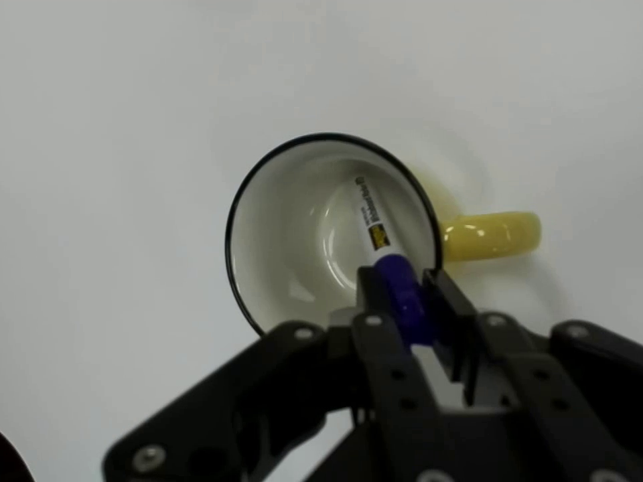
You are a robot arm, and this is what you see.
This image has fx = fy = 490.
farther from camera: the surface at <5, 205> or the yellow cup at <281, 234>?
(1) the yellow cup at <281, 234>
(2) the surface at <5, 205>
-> (2)
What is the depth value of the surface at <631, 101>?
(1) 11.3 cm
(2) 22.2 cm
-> (2)
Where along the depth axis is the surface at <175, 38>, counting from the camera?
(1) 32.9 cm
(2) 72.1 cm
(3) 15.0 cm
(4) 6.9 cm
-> (1)
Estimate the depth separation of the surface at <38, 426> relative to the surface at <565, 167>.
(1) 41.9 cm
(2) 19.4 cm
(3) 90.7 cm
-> (2)
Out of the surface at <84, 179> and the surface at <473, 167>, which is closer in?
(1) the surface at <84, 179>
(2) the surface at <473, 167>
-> (2)
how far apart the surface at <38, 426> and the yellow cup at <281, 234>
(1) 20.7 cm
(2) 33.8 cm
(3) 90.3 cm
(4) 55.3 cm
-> (2)
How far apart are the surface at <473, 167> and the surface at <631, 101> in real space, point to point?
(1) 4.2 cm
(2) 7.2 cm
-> (2)
